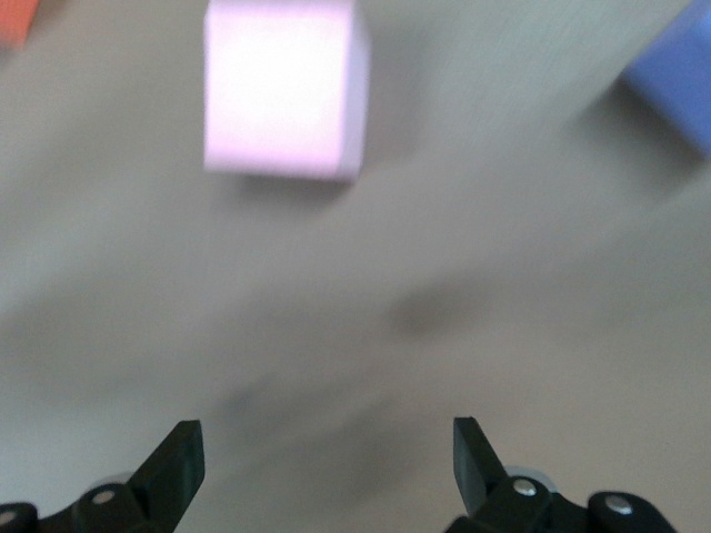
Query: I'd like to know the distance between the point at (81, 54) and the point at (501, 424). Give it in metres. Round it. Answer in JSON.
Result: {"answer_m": 0.31}
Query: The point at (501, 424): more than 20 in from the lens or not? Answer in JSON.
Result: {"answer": false}
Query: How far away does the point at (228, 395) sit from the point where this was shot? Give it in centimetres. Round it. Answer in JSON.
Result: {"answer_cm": 26}
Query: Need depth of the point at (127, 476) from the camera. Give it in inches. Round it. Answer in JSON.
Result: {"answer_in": 11}
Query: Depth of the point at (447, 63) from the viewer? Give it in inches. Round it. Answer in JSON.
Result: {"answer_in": 8}
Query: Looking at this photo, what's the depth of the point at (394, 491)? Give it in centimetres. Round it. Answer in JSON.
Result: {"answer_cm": 25}
